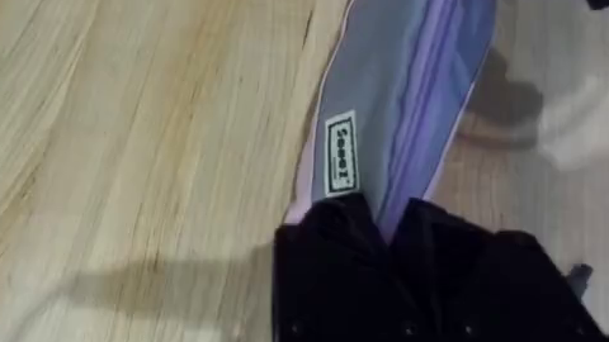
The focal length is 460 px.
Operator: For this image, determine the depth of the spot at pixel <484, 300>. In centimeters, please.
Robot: 11.7 cm
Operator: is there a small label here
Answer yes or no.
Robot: Yes
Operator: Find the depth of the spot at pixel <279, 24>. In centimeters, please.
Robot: 30.4 cm
